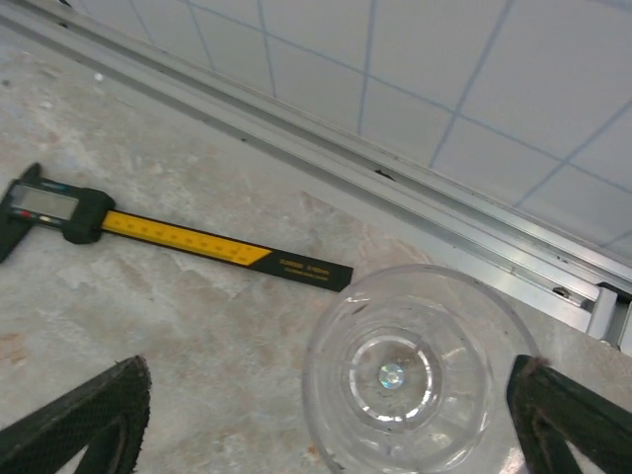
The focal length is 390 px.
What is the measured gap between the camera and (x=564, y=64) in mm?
175

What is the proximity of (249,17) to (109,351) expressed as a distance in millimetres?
228

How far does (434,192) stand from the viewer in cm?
26.8

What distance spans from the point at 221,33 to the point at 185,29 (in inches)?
1.63

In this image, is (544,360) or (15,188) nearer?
(544,360)

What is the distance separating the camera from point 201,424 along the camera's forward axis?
0.211 meters

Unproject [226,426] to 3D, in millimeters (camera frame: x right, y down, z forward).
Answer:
(-51, 103, 210)

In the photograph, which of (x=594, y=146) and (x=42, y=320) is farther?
(x=42, y=320)

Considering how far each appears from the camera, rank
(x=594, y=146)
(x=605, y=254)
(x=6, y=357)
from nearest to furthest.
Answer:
(x=594, y=146) → (x=6, y=357) → (x=605, y=254)

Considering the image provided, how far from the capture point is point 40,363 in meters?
0.224

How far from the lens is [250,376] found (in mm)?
218

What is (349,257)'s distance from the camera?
23.8cm

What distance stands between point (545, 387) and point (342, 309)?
5.91 inches

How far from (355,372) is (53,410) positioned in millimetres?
169

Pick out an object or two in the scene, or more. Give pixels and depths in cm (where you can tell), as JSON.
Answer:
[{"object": "clear cup", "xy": [415, 375]}, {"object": "yellow-and-black caliper", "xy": [179, 238], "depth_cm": 23.9}, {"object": "wall rail", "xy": [444, 211], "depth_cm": 25.7}]

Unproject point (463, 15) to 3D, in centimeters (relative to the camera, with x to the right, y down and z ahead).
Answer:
(6.8, -10.4, 18.0)

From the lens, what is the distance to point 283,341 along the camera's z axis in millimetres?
223

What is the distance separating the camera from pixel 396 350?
219 millimetres
